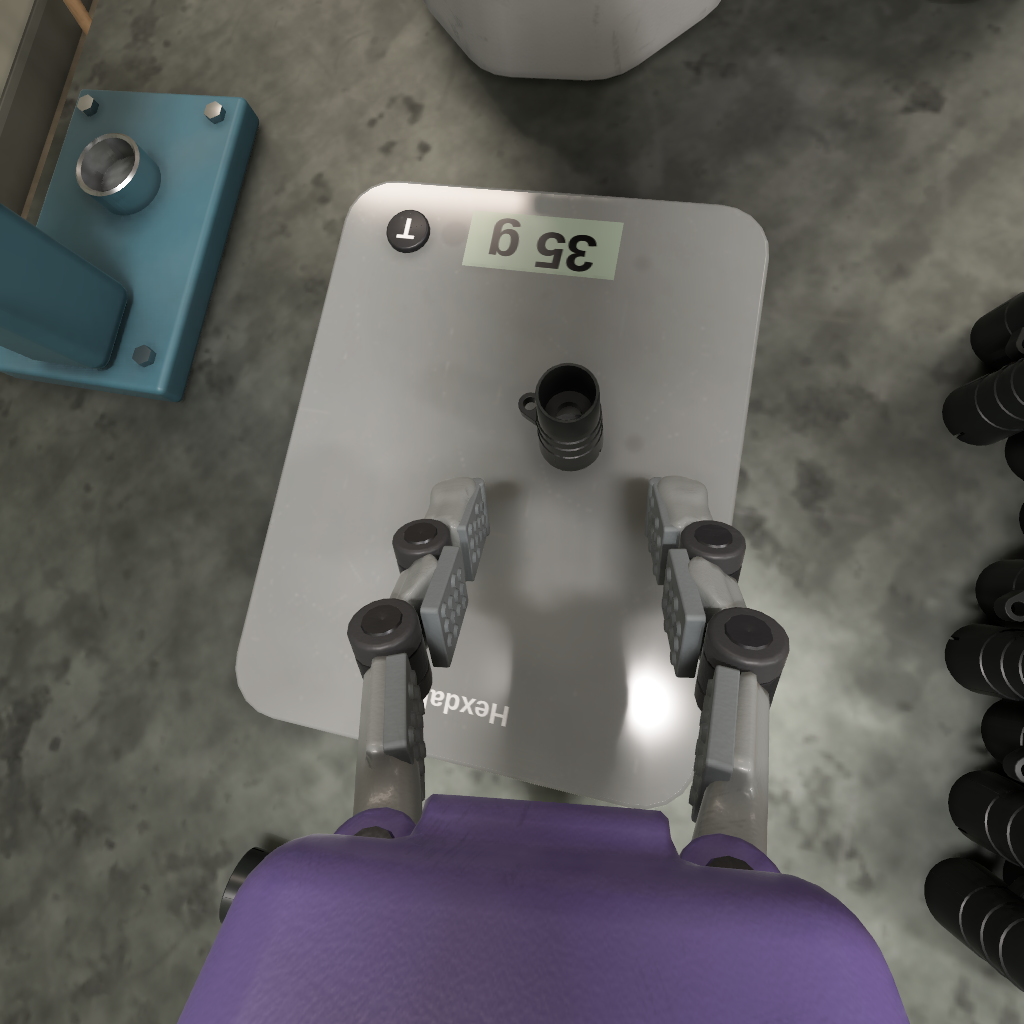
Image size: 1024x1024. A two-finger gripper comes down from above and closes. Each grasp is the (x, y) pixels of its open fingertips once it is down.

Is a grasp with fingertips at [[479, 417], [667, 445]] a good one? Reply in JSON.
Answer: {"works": true}

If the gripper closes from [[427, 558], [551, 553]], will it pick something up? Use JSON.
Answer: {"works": false, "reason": "misses"}

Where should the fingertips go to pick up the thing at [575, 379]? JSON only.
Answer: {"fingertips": [[509, 439], [633, 423]]}

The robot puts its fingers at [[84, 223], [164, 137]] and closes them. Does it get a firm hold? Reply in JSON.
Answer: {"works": true}

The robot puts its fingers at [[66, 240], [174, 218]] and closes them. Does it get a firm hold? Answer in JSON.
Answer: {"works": false, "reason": "misses"}

